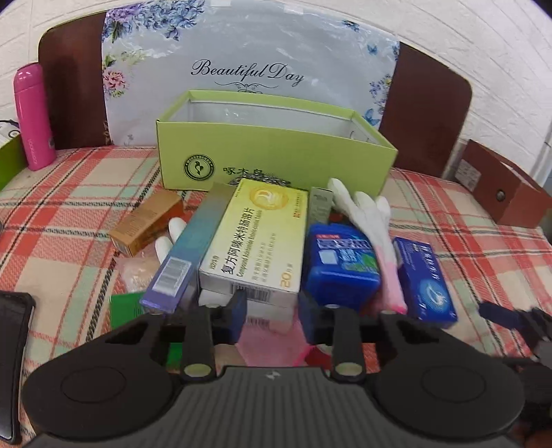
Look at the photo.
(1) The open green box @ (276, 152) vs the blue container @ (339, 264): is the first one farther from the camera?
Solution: Yes.
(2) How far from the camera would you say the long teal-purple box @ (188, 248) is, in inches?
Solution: About 6.1 in.
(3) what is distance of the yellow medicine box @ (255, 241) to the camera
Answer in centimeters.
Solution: About 16.7 cm.
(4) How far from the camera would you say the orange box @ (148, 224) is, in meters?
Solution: About 0.208 m.
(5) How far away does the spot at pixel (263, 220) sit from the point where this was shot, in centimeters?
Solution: About 18.5 cm.
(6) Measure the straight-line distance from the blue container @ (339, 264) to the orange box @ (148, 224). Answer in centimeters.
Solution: About 16.2 cm.
